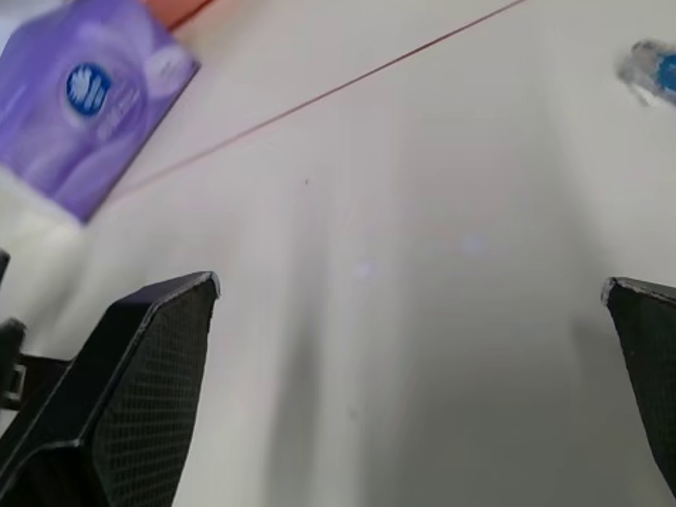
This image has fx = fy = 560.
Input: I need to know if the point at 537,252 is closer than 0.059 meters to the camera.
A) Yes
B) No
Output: B
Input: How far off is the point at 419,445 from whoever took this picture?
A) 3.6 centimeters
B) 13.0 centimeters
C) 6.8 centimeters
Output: B
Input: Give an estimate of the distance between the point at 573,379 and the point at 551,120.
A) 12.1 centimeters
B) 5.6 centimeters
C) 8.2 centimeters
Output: C
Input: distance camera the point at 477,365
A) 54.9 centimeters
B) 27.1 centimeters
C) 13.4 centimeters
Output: C
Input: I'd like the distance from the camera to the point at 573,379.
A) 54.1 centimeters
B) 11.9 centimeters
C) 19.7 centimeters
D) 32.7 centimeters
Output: B
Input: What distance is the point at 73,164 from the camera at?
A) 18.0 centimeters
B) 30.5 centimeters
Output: B
